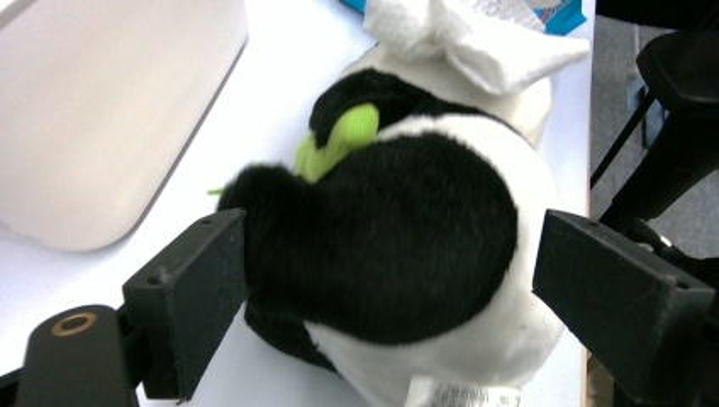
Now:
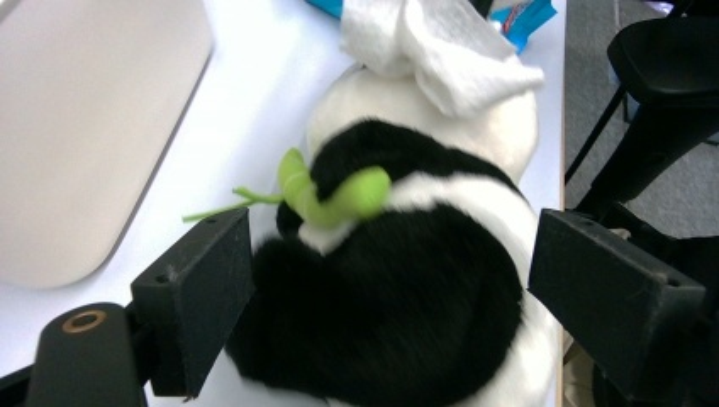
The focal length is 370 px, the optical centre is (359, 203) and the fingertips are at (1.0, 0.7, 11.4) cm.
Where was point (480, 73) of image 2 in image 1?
[531, 47]
